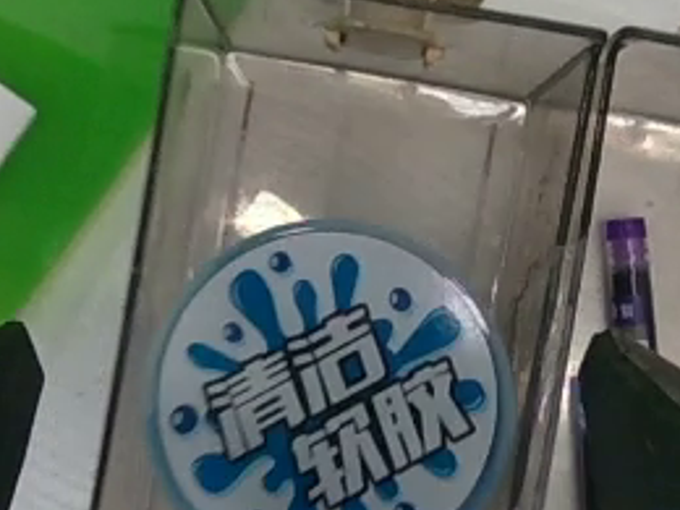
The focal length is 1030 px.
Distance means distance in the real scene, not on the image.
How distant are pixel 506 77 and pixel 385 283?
0.258 feet

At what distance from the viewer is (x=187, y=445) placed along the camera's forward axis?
0.583 ft

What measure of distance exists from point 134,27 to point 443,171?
0.271 ft

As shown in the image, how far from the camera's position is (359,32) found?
225 millimetres

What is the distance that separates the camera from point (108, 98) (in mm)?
247

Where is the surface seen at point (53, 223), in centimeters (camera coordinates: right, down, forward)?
(-6.8, -0.7, 24.4)

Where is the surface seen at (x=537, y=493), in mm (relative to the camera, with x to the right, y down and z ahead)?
(47, 56, 241)

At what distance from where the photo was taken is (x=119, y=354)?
0.23 m

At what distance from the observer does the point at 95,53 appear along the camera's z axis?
247mm

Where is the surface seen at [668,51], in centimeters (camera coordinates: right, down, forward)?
(6.5, -4.1, 20.2)

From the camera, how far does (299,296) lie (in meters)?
0.18

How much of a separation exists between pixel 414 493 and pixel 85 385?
10.3cm

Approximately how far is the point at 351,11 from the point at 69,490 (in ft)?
0.43

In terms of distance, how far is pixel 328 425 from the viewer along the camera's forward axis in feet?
0.58

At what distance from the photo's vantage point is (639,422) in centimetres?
12.2

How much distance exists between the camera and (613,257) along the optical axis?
245 mm

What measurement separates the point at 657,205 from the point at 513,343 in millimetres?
49

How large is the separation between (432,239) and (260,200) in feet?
0.14
